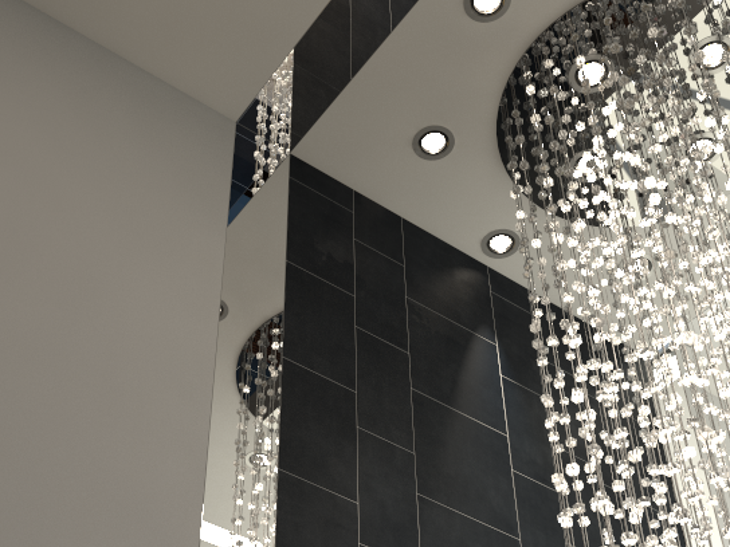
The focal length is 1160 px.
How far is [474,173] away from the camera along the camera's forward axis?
5.63 metres

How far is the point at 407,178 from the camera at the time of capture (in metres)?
5.64

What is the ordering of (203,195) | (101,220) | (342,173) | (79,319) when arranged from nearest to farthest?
1. (79,319)
2. (101,220)
3. (203,195)
4. (342,173)

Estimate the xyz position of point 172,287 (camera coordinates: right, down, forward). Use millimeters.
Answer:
(-734, 53, 4412)

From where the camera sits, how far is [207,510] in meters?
3.82

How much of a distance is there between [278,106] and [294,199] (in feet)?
1.37

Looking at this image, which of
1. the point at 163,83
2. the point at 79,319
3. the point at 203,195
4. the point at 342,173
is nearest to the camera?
the point at 79,319

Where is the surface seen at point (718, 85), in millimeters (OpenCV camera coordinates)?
(1498, -780, 5341)

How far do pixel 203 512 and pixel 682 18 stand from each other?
2.89 meters

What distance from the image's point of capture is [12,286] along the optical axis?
3897 mm

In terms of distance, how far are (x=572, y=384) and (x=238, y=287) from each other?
1.99 meters

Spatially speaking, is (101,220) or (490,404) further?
(490,404)

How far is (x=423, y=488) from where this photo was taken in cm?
461

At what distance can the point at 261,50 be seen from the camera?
514cm

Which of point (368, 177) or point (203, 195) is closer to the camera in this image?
point (203, 195)

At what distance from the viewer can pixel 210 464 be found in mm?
3956

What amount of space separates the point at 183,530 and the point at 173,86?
228 cm

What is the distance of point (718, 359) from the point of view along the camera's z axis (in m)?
4.22

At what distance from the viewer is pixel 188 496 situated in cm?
380

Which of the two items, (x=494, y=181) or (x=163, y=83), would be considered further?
(x=494, y=181)

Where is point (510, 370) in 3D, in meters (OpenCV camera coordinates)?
(0.68, 0.47, 5.56)

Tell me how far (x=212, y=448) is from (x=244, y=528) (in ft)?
1.05

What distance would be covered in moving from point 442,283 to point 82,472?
249 centimetres
